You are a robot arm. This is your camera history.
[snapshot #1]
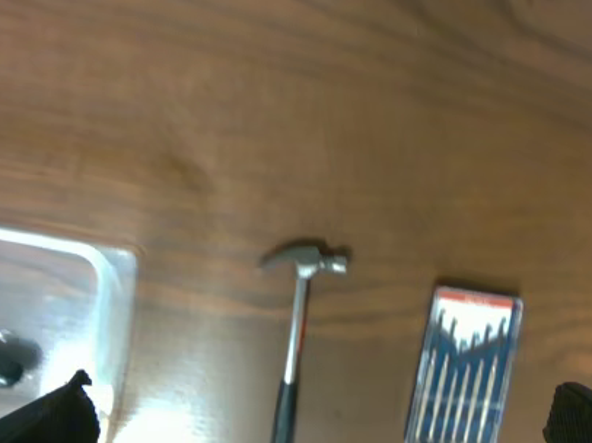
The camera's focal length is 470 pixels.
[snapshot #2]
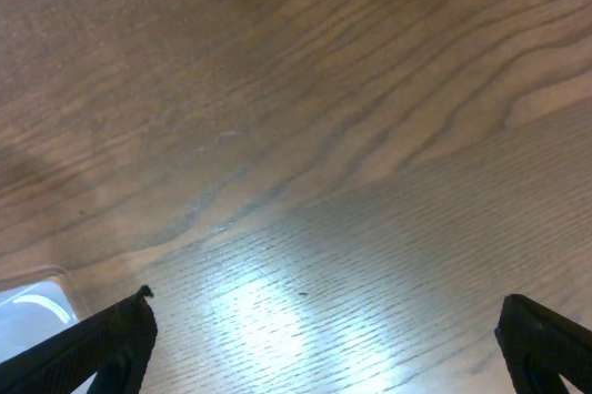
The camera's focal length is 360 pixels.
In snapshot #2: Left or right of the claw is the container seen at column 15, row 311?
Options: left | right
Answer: left
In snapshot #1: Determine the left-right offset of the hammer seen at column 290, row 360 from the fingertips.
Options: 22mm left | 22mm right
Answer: 22mm left
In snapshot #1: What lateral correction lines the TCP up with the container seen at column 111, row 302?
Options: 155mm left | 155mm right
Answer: 155mm left
